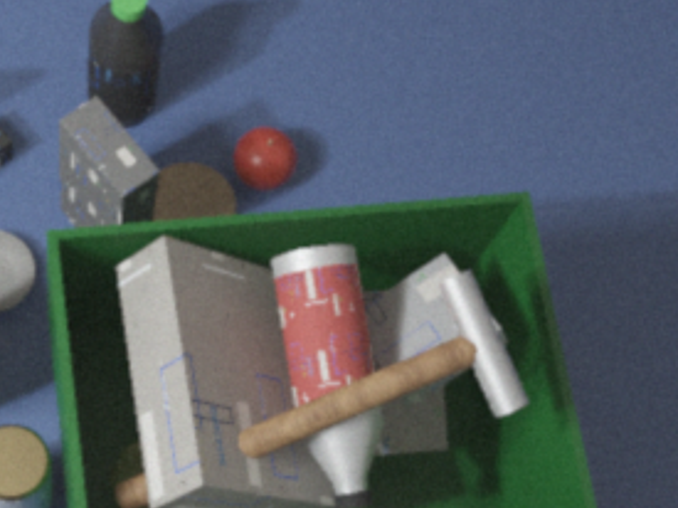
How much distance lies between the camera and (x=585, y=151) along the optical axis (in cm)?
148.6

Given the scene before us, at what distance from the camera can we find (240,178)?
1384mm

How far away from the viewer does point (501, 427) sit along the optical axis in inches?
50.55

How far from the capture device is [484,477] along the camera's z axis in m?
1.329

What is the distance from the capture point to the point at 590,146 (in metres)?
1.490

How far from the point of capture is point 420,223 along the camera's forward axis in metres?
1.207

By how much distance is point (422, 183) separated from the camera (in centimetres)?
143.8

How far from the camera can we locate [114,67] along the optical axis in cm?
129.6

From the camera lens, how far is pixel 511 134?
1.478m
